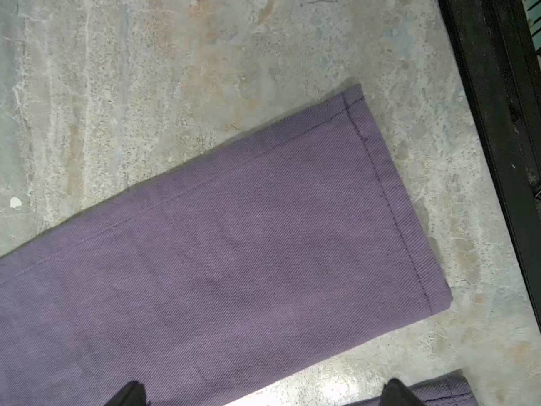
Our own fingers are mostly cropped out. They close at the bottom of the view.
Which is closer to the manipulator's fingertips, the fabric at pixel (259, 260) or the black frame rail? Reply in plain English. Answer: Pretty sure it's the fabric.
